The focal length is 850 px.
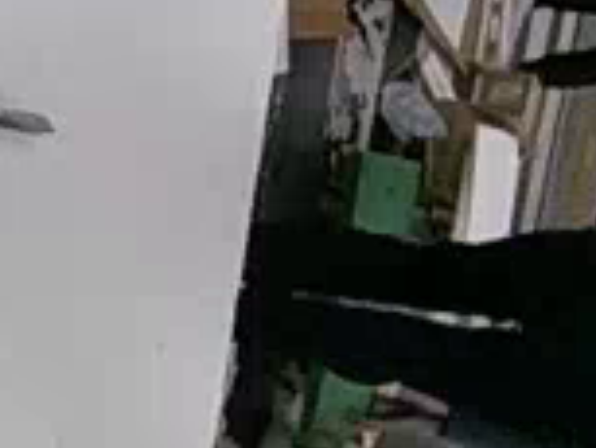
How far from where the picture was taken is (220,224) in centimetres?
40.0

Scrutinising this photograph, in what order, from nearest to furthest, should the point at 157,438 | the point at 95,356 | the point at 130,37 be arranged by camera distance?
the point at 130,37 → the point at 95,356 → the point at 157,438

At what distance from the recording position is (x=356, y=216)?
2.348 m

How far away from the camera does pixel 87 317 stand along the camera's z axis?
0.316 metres

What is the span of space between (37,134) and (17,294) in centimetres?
5.5

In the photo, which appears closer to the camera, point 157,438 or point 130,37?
point 130,37

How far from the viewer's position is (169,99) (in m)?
0.337

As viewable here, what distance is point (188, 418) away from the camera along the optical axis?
413 millimetres

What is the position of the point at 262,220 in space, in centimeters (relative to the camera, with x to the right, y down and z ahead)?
(-10.2, -1.1, 226.6)

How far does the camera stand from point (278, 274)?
7.627 ft

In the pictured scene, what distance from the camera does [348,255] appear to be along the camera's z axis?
7.430 feet

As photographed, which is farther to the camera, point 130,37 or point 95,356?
point 95,356

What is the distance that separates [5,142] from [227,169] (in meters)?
0.154

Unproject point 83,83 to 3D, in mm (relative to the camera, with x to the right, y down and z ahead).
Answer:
(-74, -49, 284)

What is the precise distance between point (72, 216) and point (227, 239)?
12.7 cm

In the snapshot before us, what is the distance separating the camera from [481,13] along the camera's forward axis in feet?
12.248

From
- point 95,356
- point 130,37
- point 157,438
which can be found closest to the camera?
point 130,37

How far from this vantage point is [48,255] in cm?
28.6

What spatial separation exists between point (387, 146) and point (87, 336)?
8.909 feet

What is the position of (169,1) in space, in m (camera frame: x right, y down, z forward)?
(-0.050, -0.086, 0.323)

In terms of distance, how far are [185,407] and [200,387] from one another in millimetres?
16

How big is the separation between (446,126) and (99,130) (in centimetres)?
293.9
